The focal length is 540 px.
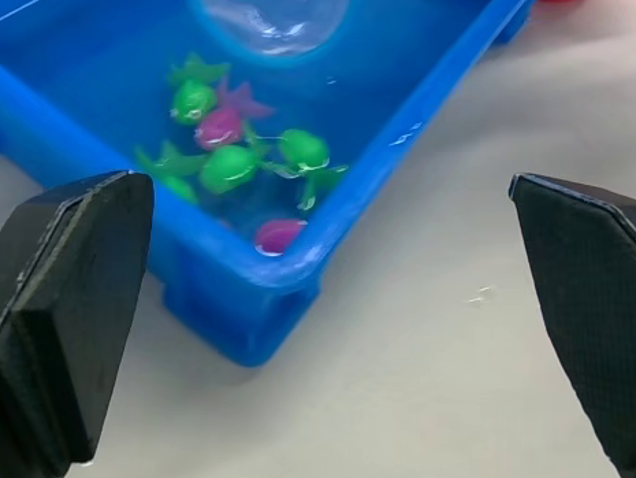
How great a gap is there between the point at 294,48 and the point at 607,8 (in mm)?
271

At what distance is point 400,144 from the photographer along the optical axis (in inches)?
6.58

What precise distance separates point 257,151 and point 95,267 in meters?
0.160

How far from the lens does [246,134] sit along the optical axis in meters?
0.227

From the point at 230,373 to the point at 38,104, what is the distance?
4.46 inches

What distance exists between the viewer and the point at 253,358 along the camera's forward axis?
196 millimetres

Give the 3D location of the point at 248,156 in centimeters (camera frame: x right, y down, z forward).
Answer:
(-2.8, -3.3, 21.6)

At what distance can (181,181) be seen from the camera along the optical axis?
0.216 m

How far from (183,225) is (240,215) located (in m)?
0.079

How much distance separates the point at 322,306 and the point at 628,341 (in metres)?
0.155

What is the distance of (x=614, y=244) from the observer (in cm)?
7.1

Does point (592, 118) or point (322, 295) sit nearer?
point (322, 295)

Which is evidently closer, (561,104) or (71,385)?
(71,385)

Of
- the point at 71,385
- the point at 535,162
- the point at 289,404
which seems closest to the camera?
the point at 71,385

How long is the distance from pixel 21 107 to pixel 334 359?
139 mm

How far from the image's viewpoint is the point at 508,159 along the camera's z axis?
0.280 meters

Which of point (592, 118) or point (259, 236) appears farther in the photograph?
point (592, 118)

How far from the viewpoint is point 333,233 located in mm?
147

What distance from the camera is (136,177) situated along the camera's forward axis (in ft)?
0.296

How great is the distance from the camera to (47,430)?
0.207 feet

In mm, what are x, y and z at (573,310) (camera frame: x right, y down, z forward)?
(38, 11, 82)

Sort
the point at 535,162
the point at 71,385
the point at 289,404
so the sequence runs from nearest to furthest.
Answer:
the point at 71,385
the point at 289,404
the point at 535,162

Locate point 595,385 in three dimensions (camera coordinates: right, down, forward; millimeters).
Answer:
(40, 21, 78)
